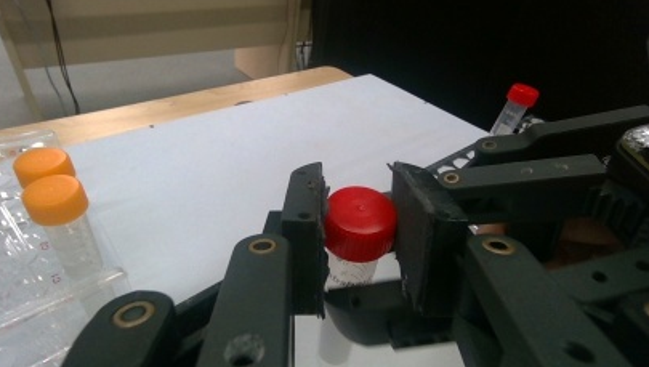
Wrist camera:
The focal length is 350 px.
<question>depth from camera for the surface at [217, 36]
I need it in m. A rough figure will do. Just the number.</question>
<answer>1.56</answer>
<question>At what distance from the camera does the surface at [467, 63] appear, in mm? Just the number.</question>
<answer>1095</answer>
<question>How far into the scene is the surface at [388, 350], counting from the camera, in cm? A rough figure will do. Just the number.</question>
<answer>23</answer>
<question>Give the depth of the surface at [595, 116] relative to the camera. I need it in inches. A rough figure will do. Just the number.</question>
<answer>5</answer>
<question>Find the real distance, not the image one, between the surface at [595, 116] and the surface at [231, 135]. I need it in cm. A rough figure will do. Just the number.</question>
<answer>36</answer>
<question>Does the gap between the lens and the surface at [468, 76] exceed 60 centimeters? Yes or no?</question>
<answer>Yes</answer>
